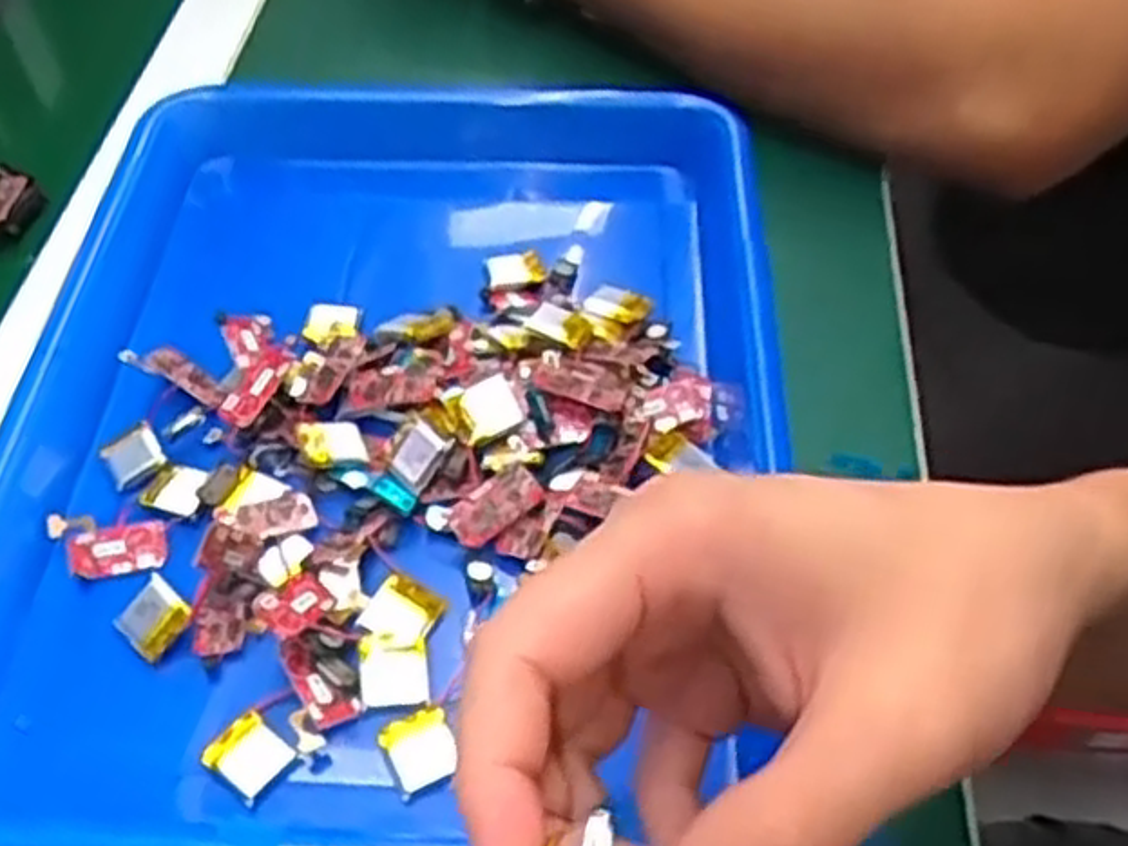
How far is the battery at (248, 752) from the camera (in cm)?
31.9
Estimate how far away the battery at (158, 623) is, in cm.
34.3
